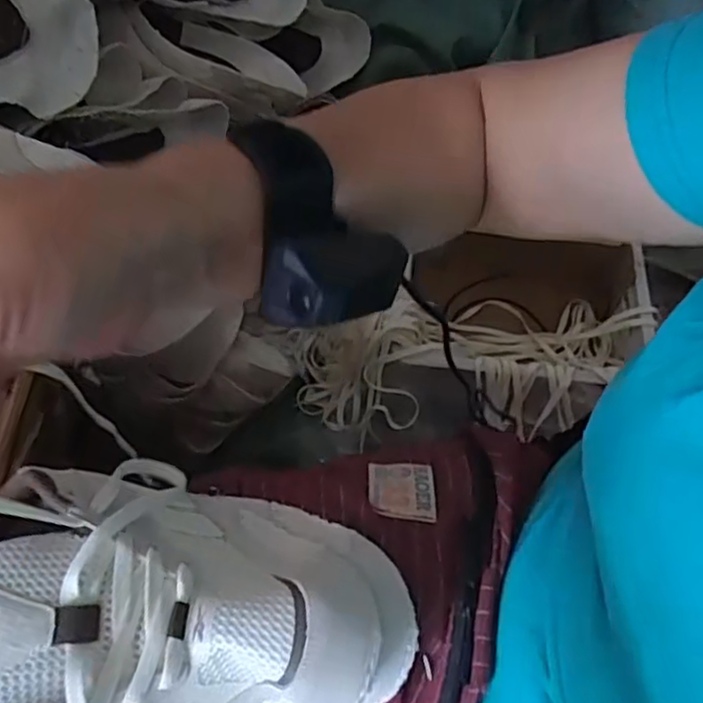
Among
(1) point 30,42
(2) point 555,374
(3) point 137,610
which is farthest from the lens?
(2) point 555,374

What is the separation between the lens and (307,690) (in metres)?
0.311

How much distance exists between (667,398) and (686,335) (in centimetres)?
2.7

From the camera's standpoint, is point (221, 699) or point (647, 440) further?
point (221, 699)

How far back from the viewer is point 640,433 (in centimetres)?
24.9

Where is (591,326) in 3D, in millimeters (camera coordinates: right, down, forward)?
(291, -32, 825)

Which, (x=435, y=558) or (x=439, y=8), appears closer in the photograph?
(x=435, y=558)

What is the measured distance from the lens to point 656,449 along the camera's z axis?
0.242 m

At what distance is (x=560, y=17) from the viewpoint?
1067 millimetres

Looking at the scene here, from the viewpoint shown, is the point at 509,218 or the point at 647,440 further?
the point at 509,218

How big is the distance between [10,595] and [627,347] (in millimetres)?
701

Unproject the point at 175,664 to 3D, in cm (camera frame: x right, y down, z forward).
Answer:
(-7.9, 13.9, 31.0)

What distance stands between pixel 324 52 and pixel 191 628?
33.65 inches

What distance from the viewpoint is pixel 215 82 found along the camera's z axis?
696 millimetres

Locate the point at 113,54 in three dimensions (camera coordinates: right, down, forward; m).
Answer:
(-0.235, -0.294, 0.633)

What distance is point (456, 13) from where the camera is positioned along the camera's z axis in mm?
1062

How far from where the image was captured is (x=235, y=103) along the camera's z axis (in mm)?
724

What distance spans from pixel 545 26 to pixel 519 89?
0.892 metres

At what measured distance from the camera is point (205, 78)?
2.259ft

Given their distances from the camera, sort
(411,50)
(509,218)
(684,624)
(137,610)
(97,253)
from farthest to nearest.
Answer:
(411,50)
(509,218)
(137,610)
(684,624)
(97,253)

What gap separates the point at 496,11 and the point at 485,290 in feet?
1.634

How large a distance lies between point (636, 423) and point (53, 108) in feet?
1.727

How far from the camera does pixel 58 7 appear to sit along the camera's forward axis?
535 millimetres
